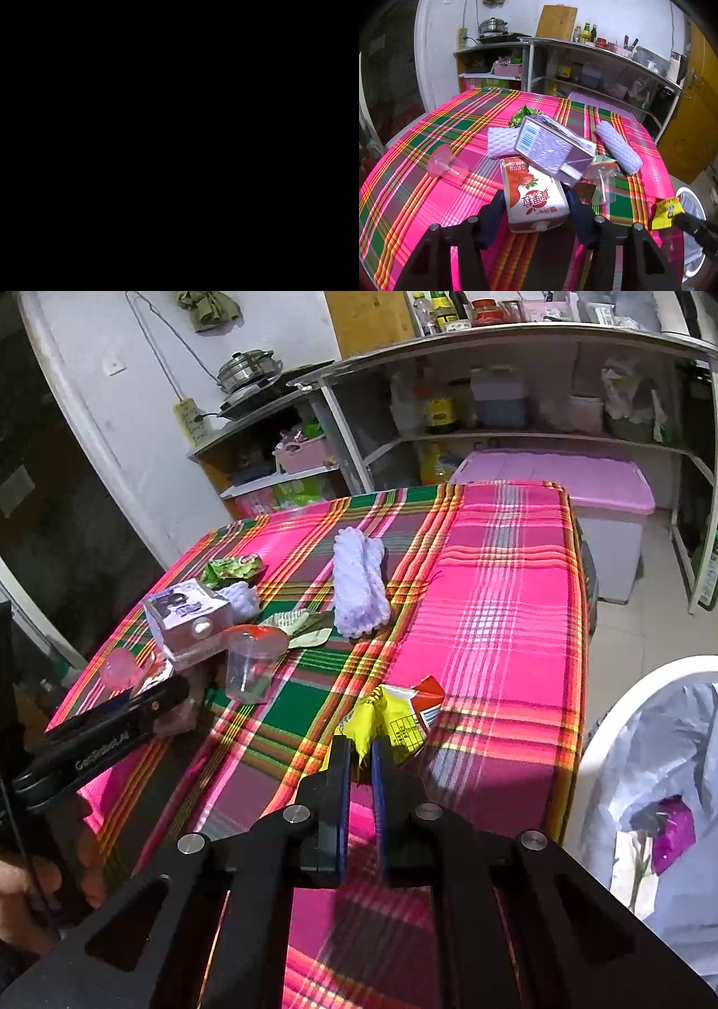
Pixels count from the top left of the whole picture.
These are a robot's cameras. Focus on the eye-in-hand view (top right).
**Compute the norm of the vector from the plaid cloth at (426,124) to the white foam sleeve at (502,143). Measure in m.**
approximately 0.231 m

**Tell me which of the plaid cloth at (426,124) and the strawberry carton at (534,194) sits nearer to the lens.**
the strawberry carton

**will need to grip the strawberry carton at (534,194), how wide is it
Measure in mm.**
approximately 49 mm

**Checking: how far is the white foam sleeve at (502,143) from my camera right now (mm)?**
approximately 167 mm

